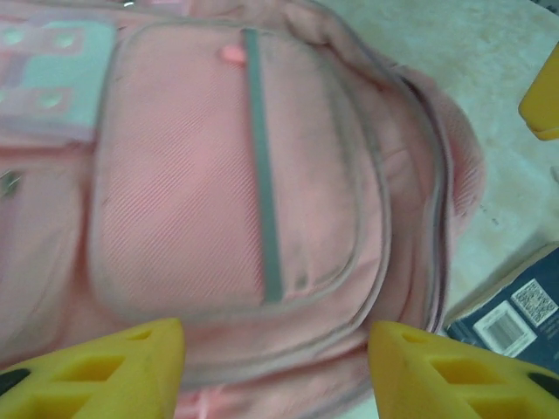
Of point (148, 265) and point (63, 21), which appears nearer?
point (148, 265)

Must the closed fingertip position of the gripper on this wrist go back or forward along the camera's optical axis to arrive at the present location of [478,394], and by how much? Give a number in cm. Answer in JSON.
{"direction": "back", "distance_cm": 3.5}

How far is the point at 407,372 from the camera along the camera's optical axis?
0.229ft

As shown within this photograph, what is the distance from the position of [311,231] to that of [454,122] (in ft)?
0.398

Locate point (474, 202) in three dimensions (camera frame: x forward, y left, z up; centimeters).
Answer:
(20.8, -12.3, 0.6)

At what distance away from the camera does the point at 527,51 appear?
37.9cm

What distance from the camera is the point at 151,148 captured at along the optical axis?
0.649ft

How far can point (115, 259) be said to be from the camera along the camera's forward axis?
16.8 centimetres

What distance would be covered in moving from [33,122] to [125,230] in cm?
9.5

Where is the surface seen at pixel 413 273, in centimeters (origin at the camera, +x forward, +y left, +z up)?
(19.3, -7.9, -3.5)

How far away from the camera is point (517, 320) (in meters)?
0.235

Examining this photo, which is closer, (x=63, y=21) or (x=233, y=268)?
(x=233, y=268)

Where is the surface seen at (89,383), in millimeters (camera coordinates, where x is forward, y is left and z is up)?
(61, 33, -31)

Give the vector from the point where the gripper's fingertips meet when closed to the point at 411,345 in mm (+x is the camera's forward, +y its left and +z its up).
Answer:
(-18, -30, 5)

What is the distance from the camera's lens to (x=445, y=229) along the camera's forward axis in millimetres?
193

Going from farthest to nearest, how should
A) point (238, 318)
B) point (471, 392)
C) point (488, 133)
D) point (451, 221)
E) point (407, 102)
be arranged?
point (488, 133) > point (407, 102) > point (451, 221) > point (238, 318) > point (471, 392)

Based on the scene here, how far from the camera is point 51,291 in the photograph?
0.158 meters

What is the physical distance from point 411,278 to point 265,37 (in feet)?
0.651

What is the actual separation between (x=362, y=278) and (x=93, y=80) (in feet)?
0.699

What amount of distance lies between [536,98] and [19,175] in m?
0.250

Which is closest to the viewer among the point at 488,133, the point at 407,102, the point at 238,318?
the point at 238,318

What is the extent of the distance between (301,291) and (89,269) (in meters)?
0.105

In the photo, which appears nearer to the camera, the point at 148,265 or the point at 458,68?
the point at 148,265

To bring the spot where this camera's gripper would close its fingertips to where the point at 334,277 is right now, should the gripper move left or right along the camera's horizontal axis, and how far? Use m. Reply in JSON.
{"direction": "right", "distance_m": 0.032}

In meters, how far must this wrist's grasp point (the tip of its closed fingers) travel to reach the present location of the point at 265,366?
0.076

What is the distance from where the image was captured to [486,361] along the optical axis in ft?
0.227

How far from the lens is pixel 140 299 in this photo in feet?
0.533
